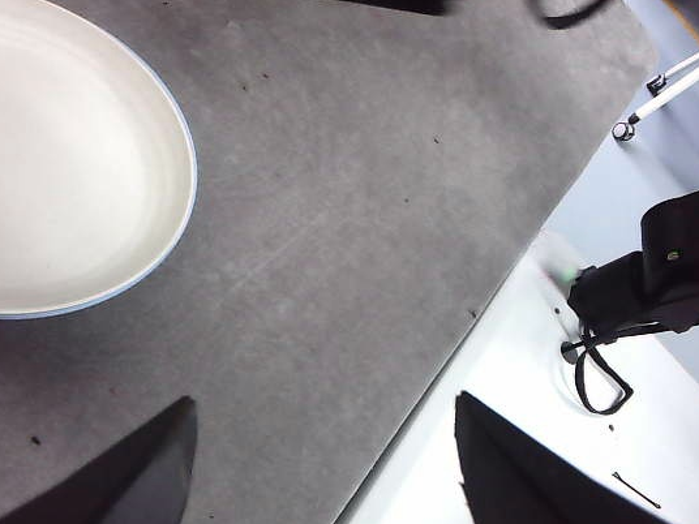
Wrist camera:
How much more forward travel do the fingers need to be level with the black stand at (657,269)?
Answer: I'd say 31.0 centimetres.
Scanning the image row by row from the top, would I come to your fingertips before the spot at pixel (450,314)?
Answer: No.
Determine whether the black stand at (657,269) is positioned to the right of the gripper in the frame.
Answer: Yes
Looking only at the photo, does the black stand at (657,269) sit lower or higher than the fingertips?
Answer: The black stand at (657,269) is higher in the photo.
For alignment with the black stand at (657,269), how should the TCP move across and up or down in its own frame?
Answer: It's 24.4 centimetres right and 8.4 centimetres down.
